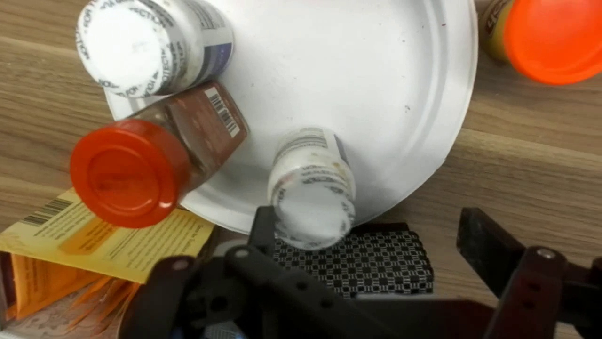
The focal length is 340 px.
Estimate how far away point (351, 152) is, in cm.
23.4
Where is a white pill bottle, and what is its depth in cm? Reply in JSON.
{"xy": [310, 182], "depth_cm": 14.7}
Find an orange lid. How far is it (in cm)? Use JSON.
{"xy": [130, 161], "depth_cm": 13.7}
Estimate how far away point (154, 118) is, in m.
0.149
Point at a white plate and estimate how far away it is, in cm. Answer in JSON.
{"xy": [358, 66], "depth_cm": 21.2}
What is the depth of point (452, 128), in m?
0.203
